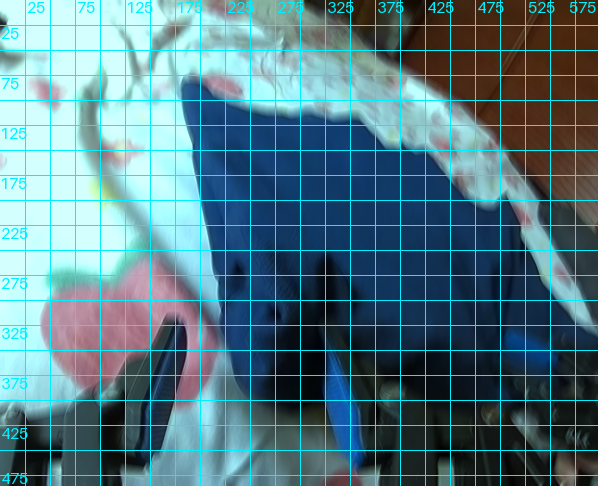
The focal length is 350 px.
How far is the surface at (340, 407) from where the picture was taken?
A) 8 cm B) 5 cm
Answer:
A
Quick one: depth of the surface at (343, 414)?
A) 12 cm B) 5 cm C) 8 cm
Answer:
C
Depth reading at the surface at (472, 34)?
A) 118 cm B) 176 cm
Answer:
A
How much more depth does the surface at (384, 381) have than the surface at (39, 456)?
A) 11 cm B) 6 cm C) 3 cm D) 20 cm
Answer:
C
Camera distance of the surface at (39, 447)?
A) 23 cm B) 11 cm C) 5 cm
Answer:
C
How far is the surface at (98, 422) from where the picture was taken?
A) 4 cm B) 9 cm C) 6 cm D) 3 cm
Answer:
C
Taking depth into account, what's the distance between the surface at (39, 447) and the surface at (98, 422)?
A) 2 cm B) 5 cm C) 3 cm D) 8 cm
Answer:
A
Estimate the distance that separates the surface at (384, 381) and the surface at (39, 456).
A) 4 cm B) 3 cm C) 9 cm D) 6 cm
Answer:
C
